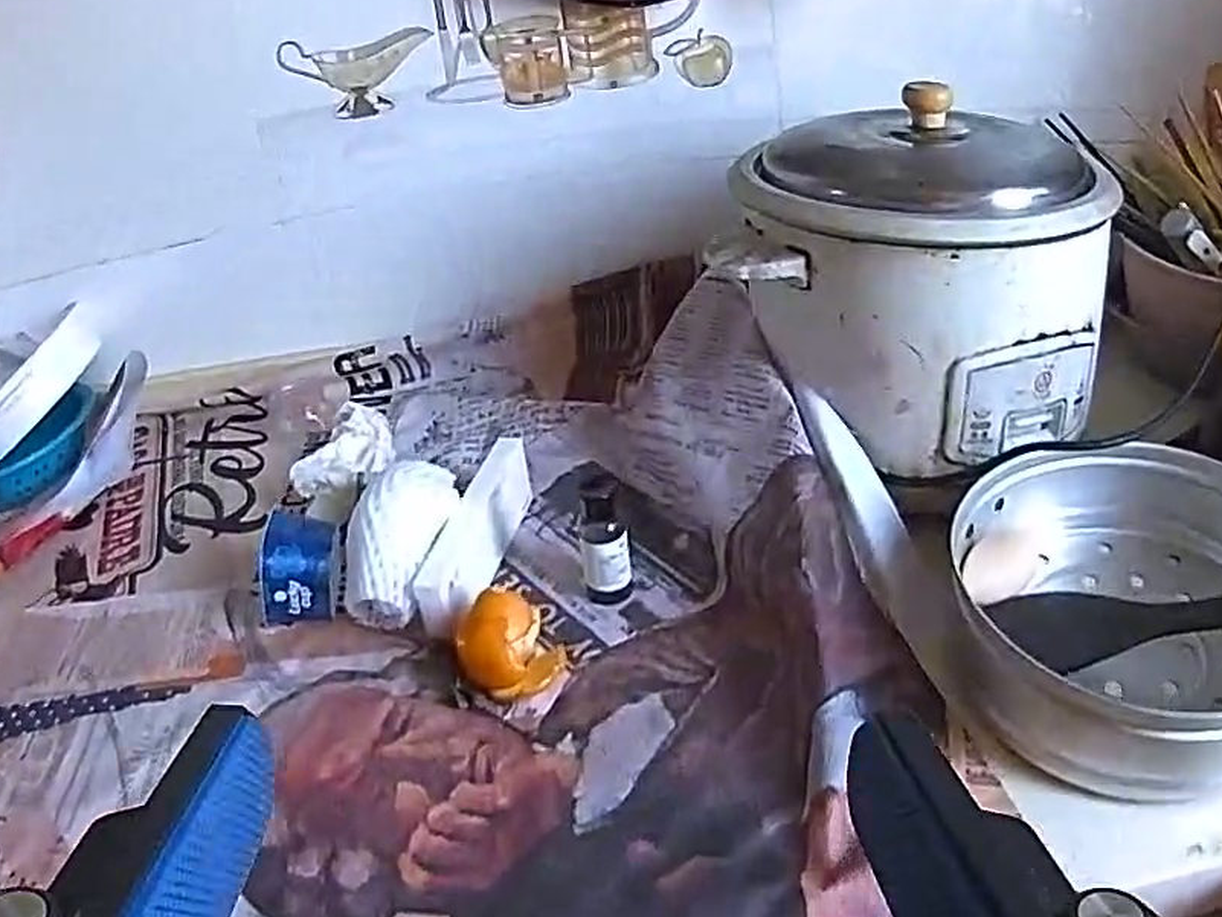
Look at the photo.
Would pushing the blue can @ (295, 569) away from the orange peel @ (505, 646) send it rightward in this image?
no
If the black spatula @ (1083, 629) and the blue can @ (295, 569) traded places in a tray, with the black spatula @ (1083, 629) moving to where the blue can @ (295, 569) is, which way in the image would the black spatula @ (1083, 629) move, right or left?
left
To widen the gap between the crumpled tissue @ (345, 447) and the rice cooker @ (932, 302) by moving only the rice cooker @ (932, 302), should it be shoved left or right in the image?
right
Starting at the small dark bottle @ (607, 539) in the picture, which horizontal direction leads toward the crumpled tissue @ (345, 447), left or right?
left
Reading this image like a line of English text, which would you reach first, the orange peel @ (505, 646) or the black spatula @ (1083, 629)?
the orange peel
